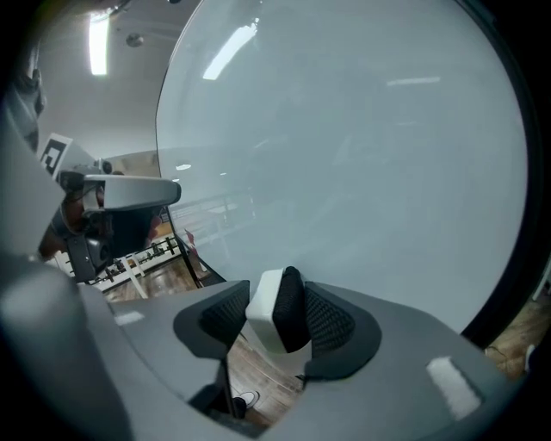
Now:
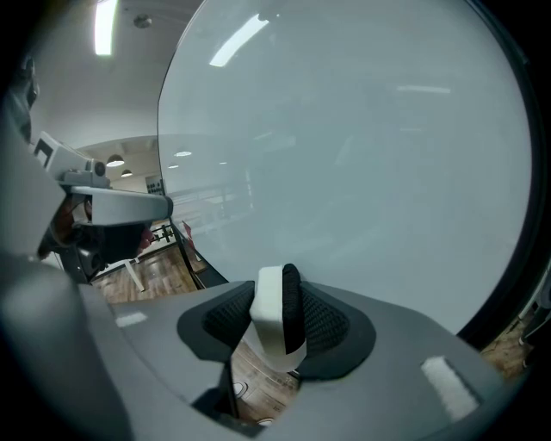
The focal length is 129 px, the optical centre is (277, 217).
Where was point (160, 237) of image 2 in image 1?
[165, 250]
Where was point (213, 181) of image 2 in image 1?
[215, 191]
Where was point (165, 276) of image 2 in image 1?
[171, 288]
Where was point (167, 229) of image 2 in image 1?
[171, 242]
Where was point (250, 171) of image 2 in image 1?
[249, 179]
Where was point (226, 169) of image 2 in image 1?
[226, 178]
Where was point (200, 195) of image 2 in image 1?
[202, 206]
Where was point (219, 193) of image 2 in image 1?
[220, 202]
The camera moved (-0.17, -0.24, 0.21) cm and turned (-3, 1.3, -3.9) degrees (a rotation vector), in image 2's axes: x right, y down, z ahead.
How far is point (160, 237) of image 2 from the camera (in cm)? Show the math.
Match in image 1: (165, 250)
Lens distortion: too large to triangulate
Depth ≈ 219.6 cm
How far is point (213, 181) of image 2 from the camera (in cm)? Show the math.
Match in image 1: (215, 191)
Lens distortion: small
Without the rotation = (215, 191) rotated by (3, -1.3, 3.9) degrees = (213, 179)
Disparity in y = 179 − 181 = -2 px, too small to triangulate
Depth ≈ 19.2 cm
